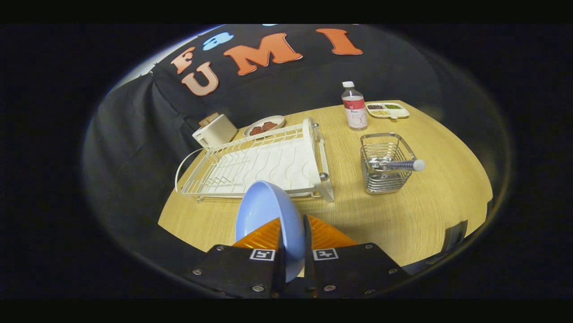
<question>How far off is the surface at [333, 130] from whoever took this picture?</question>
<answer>0.441 meters</answer>
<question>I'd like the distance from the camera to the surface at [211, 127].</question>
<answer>0.564 meters</answer>
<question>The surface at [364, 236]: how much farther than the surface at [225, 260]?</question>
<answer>0.141 meters</answer>
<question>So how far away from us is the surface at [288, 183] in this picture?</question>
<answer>0.351 meters</answer>
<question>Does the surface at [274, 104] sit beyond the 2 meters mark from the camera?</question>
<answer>no</answer>
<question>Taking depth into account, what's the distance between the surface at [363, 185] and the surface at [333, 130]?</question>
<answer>0.243 meters</answer>
